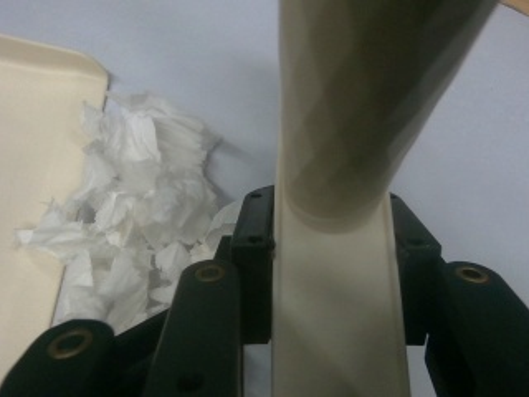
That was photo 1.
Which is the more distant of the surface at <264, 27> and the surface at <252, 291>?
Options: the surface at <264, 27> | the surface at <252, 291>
the surface at <264, 27>
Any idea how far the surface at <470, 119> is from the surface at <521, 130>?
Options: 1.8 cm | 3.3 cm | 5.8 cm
3.3 cm
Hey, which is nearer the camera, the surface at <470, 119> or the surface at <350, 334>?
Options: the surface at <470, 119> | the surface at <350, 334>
the surface at <350, 334>
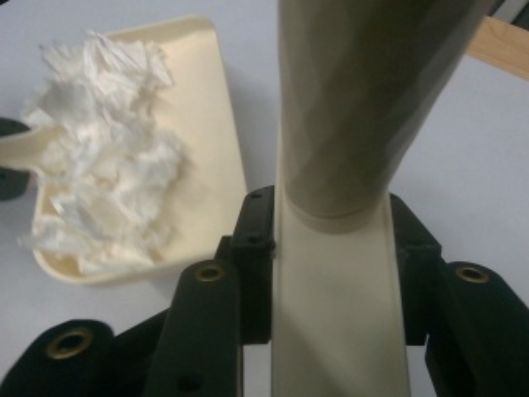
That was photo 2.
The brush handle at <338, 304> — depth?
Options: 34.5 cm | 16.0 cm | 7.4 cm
7.4 cm
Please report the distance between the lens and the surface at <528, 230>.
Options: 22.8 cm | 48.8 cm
22.8 cm
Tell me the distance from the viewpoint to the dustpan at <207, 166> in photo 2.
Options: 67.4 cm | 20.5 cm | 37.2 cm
20.5 cm
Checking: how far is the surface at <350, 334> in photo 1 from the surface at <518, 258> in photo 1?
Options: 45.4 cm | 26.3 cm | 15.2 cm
15.2 cm
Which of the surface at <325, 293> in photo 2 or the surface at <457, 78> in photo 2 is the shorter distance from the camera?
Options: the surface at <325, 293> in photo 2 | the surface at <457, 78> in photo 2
the surface at <325, 293> in photo 2
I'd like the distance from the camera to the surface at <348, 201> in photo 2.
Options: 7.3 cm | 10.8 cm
7.3 cm
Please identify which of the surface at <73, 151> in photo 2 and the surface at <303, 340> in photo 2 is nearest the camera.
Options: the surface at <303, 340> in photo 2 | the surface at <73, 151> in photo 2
the surface at <303, 340> in photo 2
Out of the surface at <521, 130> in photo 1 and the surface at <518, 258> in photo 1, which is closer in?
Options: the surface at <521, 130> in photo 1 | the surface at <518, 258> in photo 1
the surface at <518, 258> in photo 1
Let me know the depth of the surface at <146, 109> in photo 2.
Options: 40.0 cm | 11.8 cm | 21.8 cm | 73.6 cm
21.8 cm
